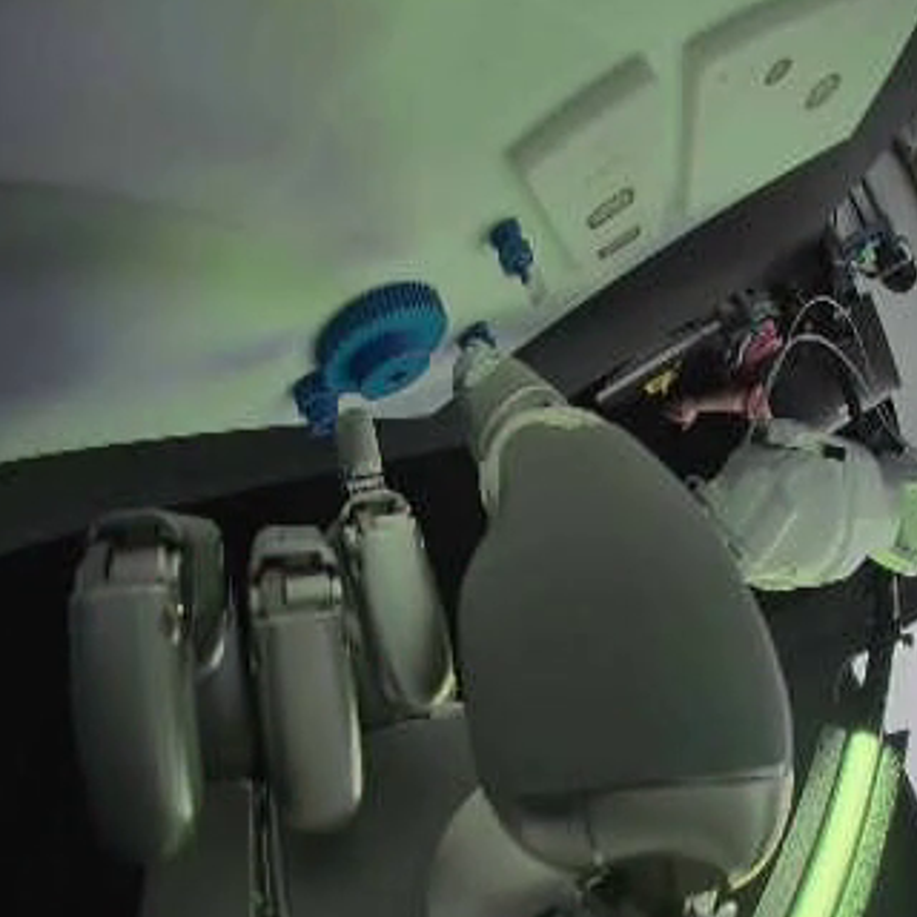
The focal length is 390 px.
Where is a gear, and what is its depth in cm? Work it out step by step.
Pixel: (382, 336)
Edge pixels: (322, 371), (445, 310)
Span in the image = √((445 - 322)² + (371 - 310)²) = 137 px
Physical span ≈ 5.7 cm
Distance from the camera = focal length · physical span / span in the image = 390 · 5.7 / 137 = 16.2 cm
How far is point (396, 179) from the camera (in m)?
0.097
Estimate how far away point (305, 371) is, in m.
0.166
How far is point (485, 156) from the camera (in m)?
0.103
